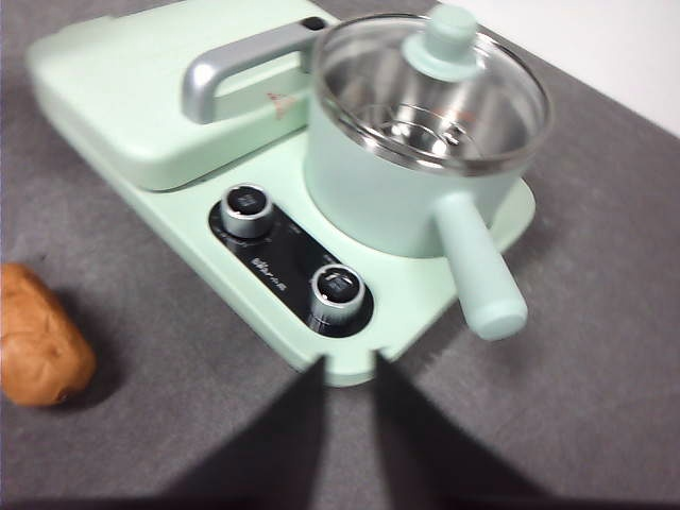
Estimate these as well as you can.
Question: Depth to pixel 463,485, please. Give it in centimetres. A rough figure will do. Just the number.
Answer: 7

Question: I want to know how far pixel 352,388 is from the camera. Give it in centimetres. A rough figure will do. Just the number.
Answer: 33

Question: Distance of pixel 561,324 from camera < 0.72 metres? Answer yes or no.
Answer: yes

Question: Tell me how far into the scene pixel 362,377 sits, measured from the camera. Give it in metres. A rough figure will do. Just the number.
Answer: 0.29

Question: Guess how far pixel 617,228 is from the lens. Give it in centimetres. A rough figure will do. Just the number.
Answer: 48

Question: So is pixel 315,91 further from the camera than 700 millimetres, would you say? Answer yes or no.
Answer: no

